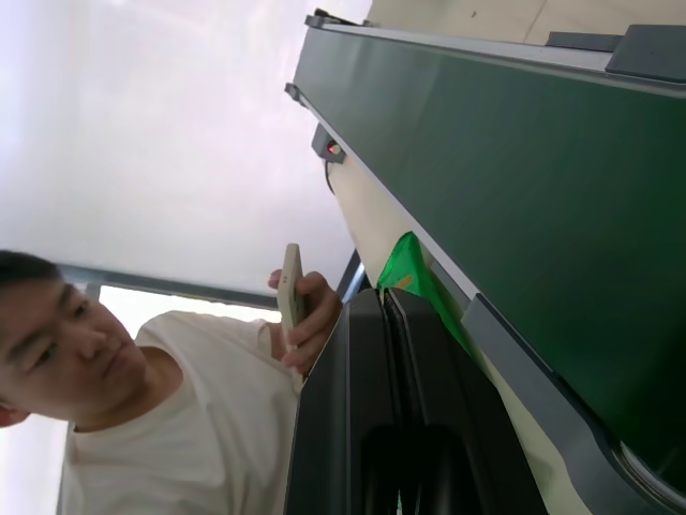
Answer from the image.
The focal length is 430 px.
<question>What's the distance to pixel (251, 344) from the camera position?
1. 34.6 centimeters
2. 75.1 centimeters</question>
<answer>2.</answer>
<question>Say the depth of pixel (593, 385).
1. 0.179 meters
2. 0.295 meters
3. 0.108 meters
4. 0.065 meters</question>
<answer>3.</answer>
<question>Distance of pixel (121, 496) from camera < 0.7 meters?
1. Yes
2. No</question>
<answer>1.</answer>
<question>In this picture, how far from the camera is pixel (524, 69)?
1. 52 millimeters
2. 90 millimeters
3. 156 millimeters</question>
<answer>3.</answer>
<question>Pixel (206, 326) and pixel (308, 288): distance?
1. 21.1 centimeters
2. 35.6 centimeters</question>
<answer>2.</answer>
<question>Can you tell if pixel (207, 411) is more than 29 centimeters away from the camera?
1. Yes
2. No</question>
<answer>1.</answer>
